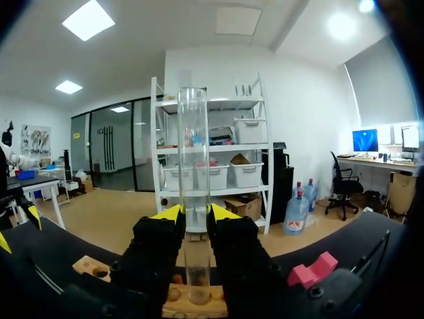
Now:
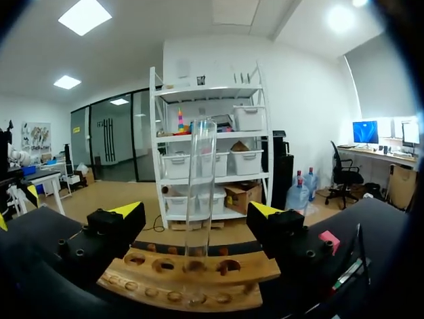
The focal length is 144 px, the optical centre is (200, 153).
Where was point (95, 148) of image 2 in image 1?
[95, 156]
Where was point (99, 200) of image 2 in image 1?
[97, 208]
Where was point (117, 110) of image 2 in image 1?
[117, 117]
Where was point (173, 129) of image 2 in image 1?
[173, 140]
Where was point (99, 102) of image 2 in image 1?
[100, 109]
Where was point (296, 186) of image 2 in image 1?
[296, 198]
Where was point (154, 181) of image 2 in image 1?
[153, 191]
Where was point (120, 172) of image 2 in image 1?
[119, 181]
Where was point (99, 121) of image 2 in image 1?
[100, 129]
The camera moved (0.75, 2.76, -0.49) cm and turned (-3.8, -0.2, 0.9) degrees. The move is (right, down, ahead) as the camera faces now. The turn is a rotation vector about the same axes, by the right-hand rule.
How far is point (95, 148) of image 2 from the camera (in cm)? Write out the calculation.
Same point in image 1: (95, 156)
Lens distortion: too large to triangulate
Depth ≈ 326.7 cm
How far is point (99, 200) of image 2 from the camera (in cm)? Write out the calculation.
Same point in image 1: (97, 208)
Lens distortion: too large to triangulate
Depth ≈ 206.7 cm
